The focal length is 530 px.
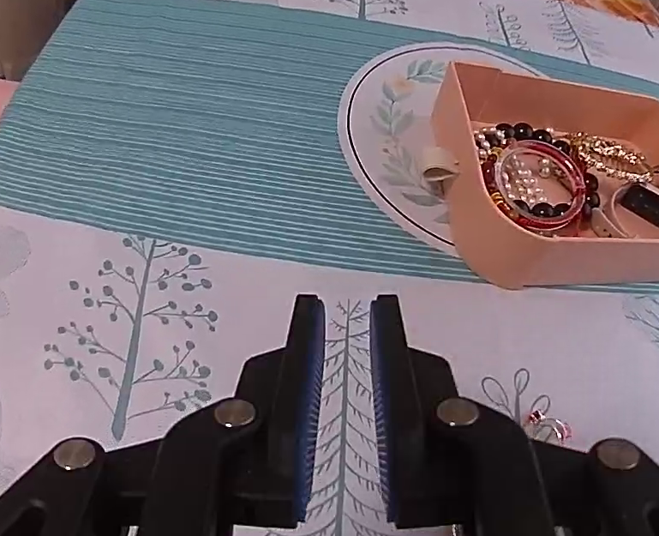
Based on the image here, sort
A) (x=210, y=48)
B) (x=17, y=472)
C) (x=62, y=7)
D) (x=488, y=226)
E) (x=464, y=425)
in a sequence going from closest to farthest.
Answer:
1. (x=464, y=425)
2. (x=17, y=472)
3. (x=488, y=226)
4. (x=210, y=48)
5. (x=62, y=7)

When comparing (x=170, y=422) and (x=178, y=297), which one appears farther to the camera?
(x=178, y=297)

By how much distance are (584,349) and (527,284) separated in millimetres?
50

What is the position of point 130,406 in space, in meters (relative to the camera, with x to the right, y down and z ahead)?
(-0.090, 0.066, 0.224)

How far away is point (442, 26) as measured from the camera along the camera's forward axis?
39.8 centimetres

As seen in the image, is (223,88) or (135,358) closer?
(135,358)

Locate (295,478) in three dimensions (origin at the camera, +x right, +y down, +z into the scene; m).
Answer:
(-0.005, 0.031, 0.072)

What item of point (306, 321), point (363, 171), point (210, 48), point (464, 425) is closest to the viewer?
point (464, 425)

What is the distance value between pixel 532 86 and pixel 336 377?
0.723 ft

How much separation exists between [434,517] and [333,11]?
399mm

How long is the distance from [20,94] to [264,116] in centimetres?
17.4

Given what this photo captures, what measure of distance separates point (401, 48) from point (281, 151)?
0.14 m

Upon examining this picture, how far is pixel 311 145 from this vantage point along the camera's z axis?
1.030 ft

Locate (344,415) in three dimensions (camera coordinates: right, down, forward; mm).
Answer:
(7, 68, 235)

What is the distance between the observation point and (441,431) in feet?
0.26

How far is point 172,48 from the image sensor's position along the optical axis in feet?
1.13

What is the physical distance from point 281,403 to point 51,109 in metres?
0.31

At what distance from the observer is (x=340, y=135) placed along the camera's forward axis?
0.32 meters

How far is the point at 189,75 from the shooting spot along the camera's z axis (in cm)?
33.2

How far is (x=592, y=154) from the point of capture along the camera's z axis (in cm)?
33.5

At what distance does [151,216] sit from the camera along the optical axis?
10.82 inches

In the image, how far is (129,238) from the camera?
0.27 m

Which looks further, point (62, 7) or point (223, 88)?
point (62, 7)
